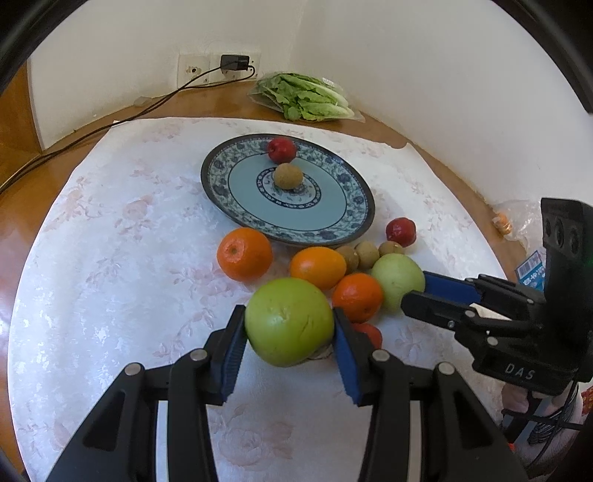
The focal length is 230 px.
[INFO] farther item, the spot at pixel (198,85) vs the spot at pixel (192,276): spot at pixel (198,85)
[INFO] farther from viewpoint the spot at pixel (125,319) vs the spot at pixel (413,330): spot at pixel (413,330)
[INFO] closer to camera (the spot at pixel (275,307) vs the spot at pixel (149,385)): spot at pixel (149,385)
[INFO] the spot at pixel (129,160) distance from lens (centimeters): 20
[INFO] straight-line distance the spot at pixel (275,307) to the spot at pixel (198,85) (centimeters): 57
